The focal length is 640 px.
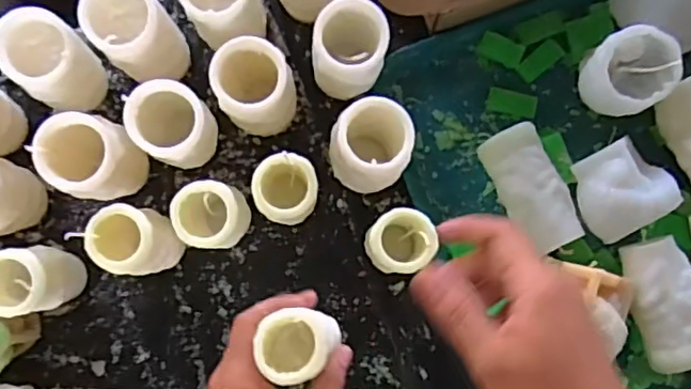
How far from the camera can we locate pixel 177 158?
1.688ft

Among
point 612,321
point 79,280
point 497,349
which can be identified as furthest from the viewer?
point 79,280

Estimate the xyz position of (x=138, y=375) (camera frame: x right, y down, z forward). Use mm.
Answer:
(-189, 167, 583)

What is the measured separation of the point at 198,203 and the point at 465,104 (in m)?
0.270

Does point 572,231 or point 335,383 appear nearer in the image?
point 335,383

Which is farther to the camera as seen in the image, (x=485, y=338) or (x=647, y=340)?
(x=647, y=340)

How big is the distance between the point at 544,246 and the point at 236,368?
28.3 cm

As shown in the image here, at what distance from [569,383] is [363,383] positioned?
0.284m

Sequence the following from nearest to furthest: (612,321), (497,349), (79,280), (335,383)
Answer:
(497,349), (335,383), (612,321), (79,280)

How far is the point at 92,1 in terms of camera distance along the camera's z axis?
1.654ft

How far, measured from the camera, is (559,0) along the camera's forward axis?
60.2 centimetres

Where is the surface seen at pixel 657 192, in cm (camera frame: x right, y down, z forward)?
(26.3, 0.0, 53.3)

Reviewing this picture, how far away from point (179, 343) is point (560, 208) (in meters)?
0.363

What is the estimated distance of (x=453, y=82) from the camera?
613 millimetres

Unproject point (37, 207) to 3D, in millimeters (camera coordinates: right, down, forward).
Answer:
(-275, 14, 586)

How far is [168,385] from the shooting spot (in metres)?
0.582

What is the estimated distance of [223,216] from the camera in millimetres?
500

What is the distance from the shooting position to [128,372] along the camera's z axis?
0.583 meters

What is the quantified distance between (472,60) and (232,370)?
1.190 feet

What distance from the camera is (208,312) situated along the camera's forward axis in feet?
1.945

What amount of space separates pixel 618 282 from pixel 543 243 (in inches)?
2.76

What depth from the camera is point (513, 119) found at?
603mm

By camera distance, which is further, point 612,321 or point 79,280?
point 79,280
